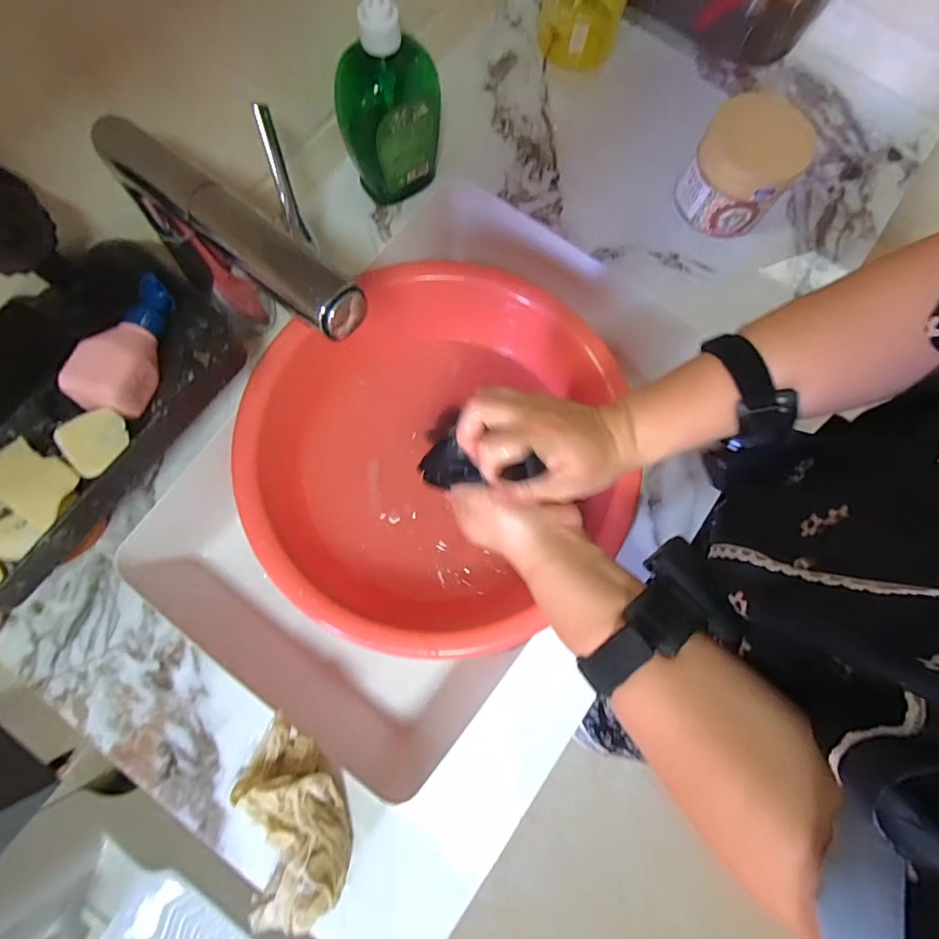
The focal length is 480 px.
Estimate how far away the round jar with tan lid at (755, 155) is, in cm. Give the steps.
Edges: (793, 104), (685, 220)
Actual size ≈ 15.4 cm
Apparent size = sqrt((793 - 685)^2 + (220 - 104)^2) = 158 px
Depth = focal length * actual size / apparent size = 480 * 15.4 / 158 = 46.8 cm
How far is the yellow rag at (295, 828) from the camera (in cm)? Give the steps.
Edges: (277, 714), (310, 930)
Actual size ≈ 15.7 cm
Apparent size = sqrt((310 - 277)^2 + (930 - 714)^2) = 219 px
Depth = focal length * actual size / apparent size = 480 * 15.7 / 219 = 34.4 cm
